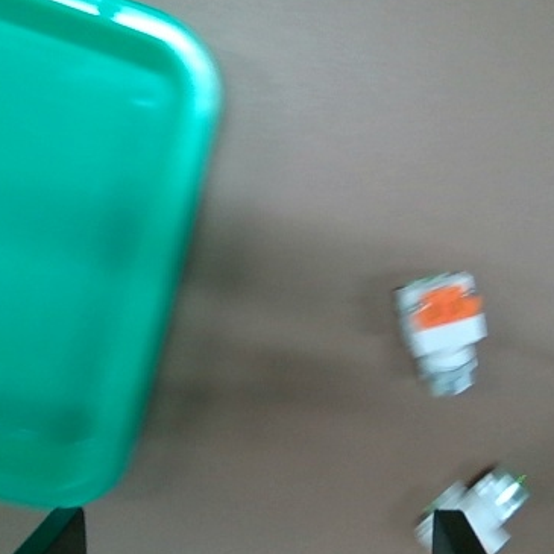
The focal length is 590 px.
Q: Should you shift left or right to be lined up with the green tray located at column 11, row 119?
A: left
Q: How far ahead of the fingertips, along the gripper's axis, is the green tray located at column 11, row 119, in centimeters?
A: 14.2cm
